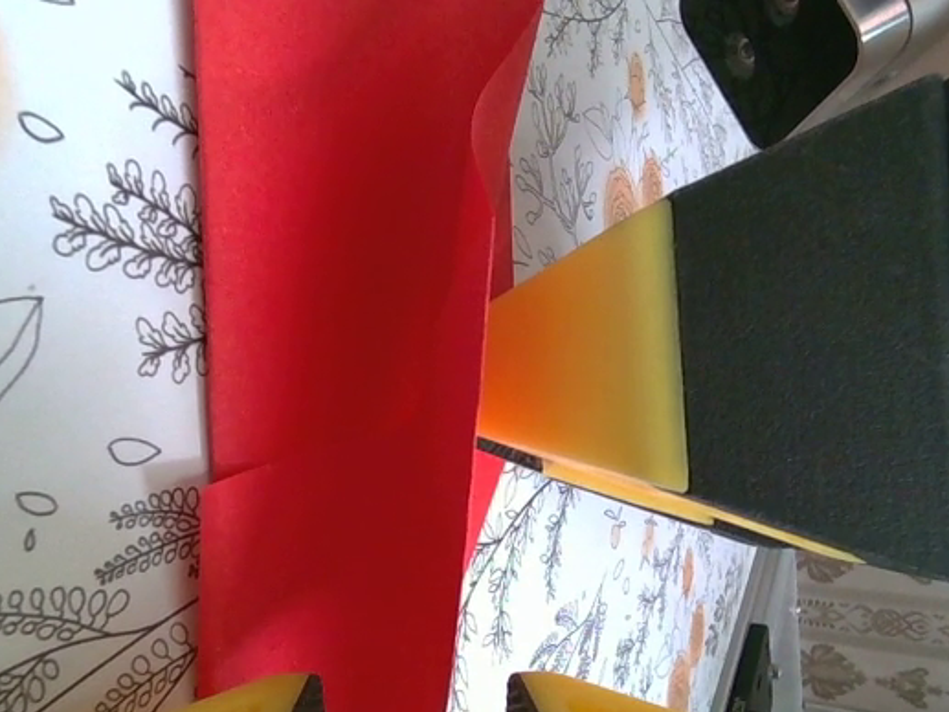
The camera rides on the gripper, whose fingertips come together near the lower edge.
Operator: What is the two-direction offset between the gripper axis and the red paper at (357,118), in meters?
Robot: 0.009 to the left, then 0.069 up
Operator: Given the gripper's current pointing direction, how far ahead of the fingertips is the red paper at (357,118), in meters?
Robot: 0.047
